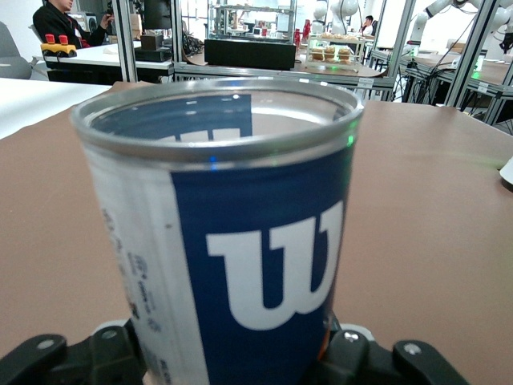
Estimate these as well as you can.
fingertip distance (the can near [221, 176]) - 13 cm
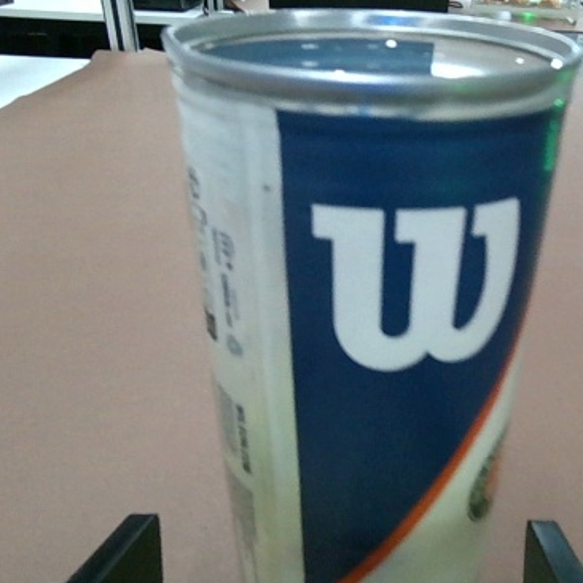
fingertip distance (the Wilson can near [371, 150]) - 11 cm
